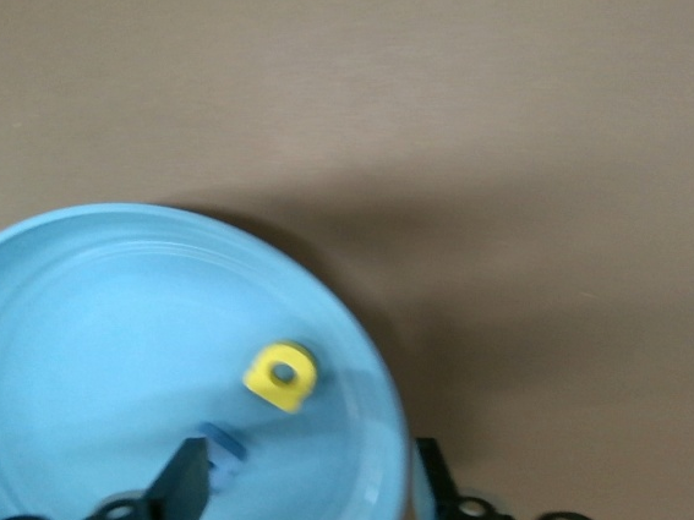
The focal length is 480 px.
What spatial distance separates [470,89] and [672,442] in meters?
0.165

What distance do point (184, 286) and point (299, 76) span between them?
3.49 inches

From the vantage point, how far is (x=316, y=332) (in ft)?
0.574

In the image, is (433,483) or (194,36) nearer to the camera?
(433,483)

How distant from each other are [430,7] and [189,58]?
8.6 centimetres

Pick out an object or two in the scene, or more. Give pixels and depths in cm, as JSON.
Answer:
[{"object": "blue plate", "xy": [66, 334], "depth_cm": 18.7}]

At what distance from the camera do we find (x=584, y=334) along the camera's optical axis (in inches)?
7.31

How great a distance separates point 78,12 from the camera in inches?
6.66

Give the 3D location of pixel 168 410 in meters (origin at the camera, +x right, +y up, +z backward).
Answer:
(-0.074, -0.062, -0.192)

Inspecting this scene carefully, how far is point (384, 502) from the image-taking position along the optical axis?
0.180 metres

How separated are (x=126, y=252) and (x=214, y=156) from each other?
0.049 meters

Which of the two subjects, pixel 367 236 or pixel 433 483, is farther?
pixel 367 236

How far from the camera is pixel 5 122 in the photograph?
178 mm

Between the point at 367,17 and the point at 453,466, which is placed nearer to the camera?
the point at 367,17

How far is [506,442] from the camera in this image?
0.644 ft

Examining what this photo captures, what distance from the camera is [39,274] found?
0.177m

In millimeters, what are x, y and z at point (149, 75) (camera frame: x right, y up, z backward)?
(-71, 67, -173)

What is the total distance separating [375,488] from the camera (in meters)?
0.183
